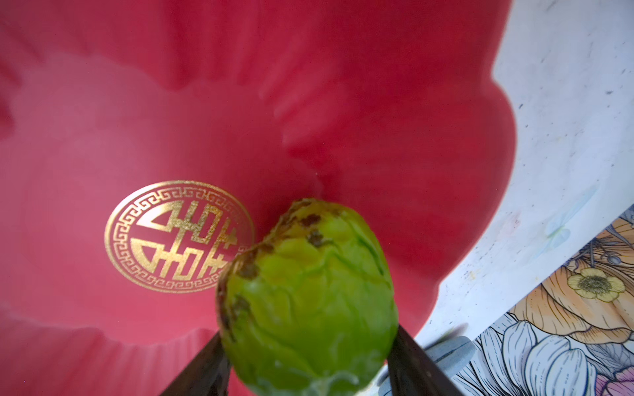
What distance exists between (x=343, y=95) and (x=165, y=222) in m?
0.087

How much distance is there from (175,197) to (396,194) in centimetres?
9.7

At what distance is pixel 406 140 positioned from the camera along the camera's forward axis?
86 mm

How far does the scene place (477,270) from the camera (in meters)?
0.260

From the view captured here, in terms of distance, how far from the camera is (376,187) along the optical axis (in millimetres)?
106

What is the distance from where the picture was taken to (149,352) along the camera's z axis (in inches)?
4.83

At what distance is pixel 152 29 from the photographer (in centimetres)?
6.4

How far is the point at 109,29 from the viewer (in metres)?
0.061

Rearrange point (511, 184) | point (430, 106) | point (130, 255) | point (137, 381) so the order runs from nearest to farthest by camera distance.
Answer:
point (430, 106) < point (130, 255) < point (137, 381) < point (511, 184)

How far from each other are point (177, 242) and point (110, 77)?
6.1cm

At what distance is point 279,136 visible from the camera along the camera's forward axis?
9.6cm

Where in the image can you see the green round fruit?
(309, 291)

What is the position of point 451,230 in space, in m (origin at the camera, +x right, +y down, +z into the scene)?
(0.066, 0.009, 0.103)

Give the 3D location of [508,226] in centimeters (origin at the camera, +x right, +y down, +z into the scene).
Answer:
(21.0, 1.7, 23.5)

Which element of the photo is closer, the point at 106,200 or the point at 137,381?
the point at 106,200

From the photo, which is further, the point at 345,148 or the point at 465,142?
the point at 345,148

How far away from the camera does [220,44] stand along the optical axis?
0.070 m

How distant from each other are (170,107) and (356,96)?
0.216ft
